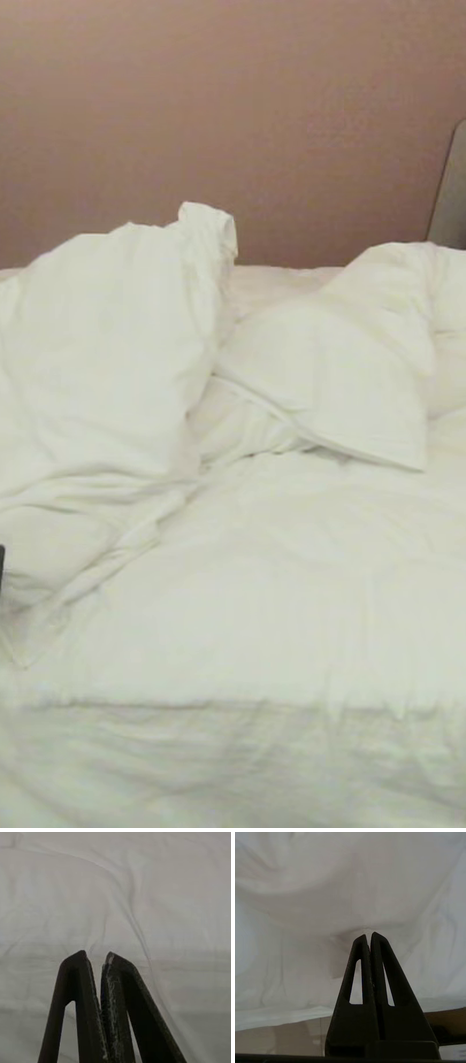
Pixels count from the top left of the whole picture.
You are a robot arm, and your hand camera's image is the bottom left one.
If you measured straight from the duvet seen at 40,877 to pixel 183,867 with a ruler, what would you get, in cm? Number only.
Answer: 16.2
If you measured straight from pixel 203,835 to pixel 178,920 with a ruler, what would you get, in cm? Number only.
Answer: 20.6
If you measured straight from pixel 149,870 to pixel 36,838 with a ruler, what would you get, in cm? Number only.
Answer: 16.6
